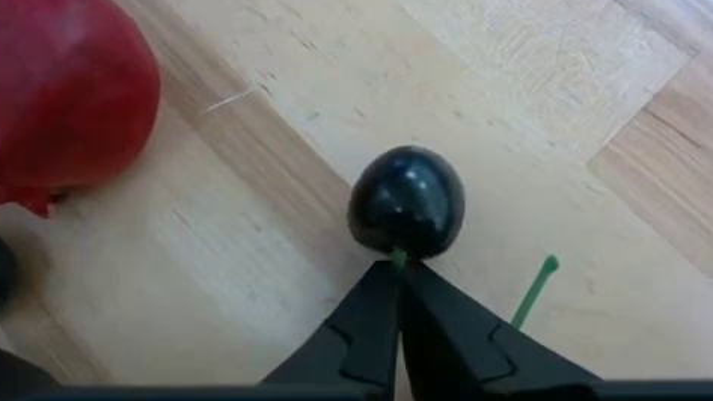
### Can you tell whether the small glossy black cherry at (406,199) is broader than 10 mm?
Yes.

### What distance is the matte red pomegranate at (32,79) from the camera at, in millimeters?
92 mm.

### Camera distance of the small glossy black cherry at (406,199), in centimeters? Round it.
10 cm.

